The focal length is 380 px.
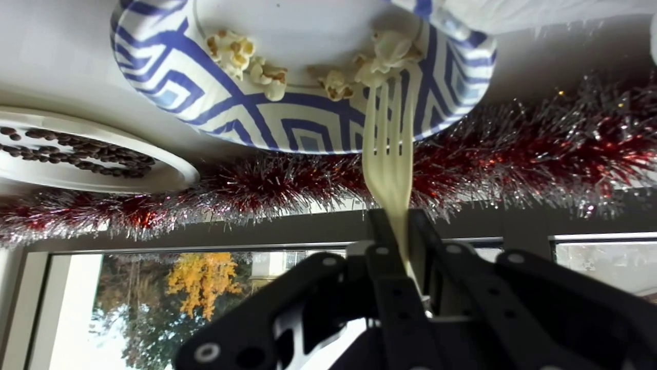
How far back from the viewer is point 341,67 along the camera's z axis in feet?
0.653

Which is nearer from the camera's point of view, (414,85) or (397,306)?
(397,306)

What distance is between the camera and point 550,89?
21.9 centimetres

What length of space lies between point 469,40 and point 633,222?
349 millimetres

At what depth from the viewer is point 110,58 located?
0.205 meters

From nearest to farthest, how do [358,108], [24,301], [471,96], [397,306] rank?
[397,306] → [471,96] → [358,108] → [24,301]

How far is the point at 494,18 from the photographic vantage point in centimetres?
16.2

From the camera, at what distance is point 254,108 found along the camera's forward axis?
0.203 meters

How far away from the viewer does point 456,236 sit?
449mm

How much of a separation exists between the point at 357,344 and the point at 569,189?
197mm

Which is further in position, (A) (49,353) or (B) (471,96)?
(A) (49,353)

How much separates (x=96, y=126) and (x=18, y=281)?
1012 millimetres

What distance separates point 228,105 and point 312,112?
49mm

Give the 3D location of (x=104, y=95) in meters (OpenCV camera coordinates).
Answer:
(-0.150, -0.061, 0.250)

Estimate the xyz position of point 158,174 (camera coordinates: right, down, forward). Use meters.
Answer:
(-0.183, -0.014, 0.402)

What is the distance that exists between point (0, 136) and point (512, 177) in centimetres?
41.1

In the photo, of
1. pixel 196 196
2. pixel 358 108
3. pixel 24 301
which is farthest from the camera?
pixel 24 301

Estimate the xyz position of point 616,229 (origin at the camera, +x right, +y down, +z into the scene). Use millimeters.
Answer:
(282, 42, 373)

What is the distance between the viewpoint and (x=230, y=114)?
0.194m

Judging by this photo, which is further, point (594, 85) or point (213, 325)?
point (594, 85)

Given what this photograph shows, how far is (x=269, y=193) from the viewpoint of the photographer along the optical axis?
0.342 meters

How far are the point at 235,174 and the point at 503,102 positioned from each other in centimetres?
23.7

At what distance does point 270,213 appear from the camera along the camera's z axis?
36.9 cm
